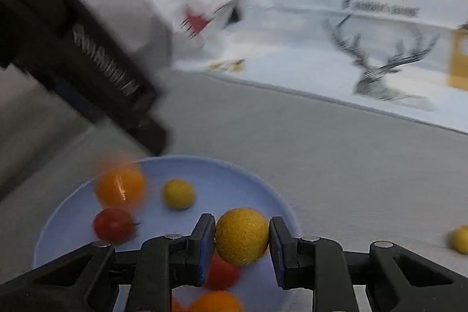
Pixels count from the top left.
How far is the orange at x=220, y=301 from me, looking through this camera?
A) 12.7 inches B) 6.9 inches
B) 6.9 inches
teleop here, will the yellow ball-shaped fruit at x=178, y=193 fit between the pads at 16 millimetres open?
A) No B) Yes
A) No
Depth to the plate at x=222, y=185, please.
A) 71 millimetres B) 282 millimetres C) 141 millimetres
B) 282 millimetres
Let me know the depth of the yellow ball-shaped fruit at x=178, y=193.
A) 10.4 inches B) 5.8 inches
A) 10.4 inches
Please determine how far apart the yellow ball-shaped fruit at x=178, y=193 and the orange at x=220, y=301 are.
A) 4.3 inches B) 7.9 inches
A) 4.3 inches
